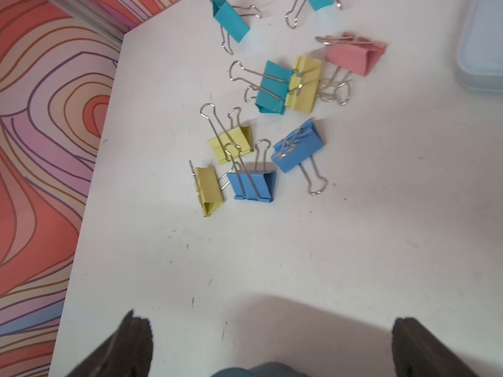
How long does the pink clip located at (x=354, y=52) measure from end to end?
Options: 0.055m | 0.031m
0.055m

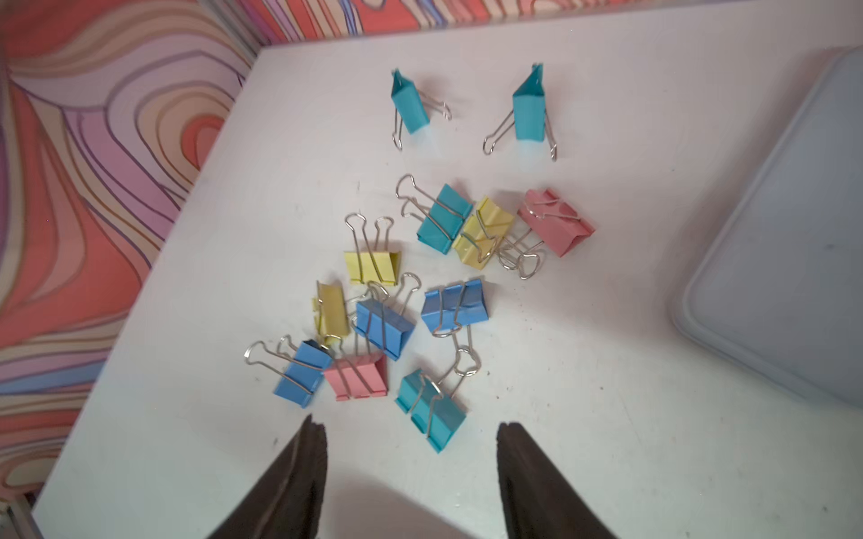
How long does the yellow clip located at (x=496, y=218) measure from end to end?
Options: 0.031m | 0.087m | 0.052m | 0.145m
0.052m

